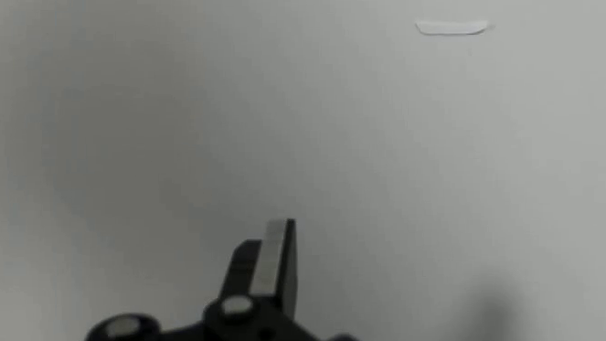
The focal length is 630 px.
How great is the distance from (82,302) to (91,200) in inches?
2.10

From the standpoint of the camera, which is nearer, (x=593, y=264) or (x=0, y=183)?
(x=593, y=264)

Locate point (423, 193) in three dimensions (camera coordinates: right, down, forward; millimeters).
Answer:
(46, 9, 236)

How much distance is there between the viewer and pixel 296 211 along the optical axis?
255 mm

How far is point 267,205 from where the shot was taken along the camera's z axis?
25.9 centimetres

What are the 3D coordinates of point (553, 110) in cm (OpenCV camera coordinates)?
(8.7, -2.1, 21.3)

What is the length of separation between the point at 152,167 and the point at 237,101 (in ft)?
0.167

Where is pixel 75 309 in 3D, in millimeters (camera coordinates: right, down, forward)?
(-108, 66, 307)

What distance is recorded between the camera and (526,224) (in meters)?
0.227

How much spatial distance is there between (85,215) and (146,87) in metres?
0.070

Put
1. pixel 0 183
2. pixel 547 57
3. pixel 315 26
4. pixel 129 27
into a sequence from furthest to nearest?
1. pixel 0 183
2. pixel 129 27
3. pixel 315 26
4. pixel 547 57

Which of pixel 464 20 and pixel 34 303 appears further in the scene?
pixel 34 303

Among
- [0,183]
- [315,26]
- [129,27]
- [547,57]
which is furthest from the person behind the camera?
[0,183]

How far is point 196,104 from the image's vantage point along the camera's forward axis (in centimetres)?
25.6

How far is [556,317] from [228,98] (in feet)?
0.498

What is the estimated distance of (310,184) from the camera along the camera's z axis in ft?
0.820

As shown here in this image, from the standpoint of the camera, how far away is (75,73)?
27.0 cm

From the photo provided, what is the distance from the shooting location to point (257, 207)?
0.855 ft

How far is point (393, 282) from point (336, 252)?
0.085 feet

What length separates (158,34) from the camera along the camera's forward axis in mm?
253

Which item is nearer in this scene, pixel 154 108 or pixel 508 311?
pixel 508 311

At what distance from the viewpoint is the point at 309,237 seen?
0.257 meters

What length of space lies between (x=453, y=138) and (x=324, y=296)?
8.7 cm
